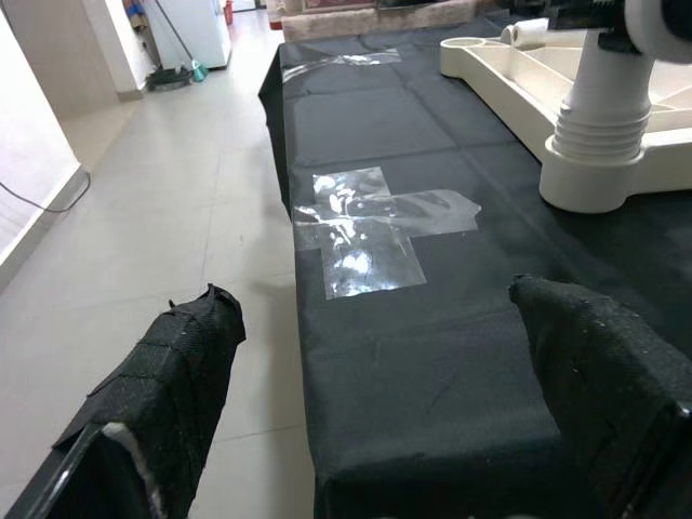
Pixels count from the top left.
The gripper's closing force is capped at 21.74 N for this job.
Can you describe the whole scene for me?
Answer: A long surface draped in black cloth runs through a room with a pale tiled floor, and pieces of clear tape or plastic are stuck to the cloth. A white plastic frame with an upright post sits on the right, and two black-wrapped gripper fingers reach in from the bottom. A broom and a pale cabinet-like object can be seen in the background.
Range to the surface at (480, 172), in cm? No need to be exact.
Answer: 34
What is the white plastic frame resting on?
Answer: It is resting on the surface covered with black cloth.
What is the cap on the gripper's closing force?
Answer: The closing force is capped at 21.74 N.
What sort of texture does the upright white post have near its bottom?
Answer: It has raised horizontal rings running around it.
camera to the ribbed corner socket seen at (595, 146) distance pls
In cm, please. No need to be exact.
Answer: 25
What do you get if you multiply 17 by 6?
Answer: 102
